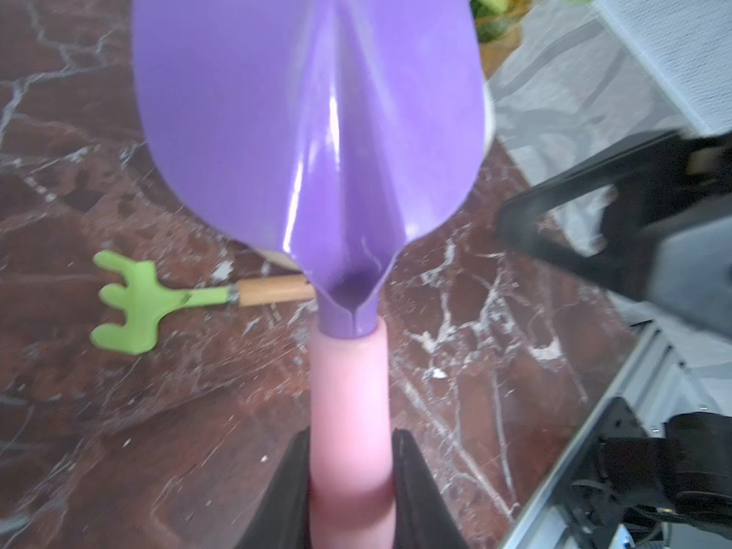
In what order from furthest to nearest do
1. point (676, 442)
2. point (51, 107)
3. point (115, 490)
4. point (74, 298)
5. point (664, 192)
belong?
point (676, 442) → point (51, 107) → point (74, 298) → point (115, 490) → point (664, 192)

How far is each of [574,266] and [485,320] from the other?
0.968 ft

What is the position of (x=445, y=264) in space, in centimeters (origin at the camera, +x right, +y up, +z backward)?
(10.6, 1.3, -41.7)

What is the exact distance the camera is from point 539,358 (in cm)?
42.4

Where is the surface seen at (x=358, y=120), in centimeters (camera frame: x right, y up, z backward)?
(-0.1, 2.6, -5.4)

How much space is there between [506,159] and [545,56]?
18.5 cm

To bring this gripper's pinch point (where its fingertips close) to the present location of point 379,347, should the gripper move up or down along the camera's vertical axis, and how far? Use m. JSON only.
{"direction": "up", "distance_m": 0.035}

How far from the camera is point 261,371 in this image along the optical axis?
10.60 inches

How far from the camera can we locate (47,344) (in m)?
0.214

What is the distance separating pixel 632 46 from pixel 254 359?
63.3 centimetres

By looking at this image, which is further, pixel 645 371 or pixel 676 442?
pixel 645 371

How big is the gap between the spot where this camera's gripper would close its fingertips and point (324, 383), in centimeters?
3.8

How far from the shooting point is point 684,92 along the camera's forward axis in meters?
0.427

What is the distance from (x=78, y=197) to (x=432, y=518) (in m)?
0.348

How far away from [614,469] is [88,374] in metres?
0.527

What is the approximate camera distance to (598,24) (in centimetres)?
51.1

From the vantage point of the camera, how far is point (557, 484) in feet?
1.171

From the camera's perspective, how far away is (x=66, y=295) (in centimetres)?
22.9

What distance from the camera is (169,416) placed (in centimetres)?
22.9

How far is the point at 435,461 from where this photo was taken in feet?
1.007

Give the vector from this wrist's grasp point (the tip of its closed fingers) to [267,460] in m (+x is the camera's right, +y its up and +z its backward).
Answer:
(-0.076, -0.090, -0.151)

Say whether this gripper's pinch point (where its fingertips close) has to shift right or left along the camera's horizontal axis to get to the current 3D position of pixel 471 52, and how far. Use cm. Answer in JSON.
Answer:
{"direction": "right", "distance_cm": 2.5}

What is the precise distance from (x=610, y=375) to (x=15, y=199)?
0.718m

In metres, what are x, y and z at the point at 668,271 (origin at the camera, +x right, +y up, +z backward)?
(0.064, 0.001, -0.068)

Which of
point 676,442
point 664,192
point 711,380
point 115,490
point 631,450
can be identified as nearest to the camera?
point 664,192

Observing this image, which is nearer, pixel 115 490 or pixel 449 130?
pixel 449 130

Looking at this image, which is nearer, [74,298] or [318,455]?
[318,455]
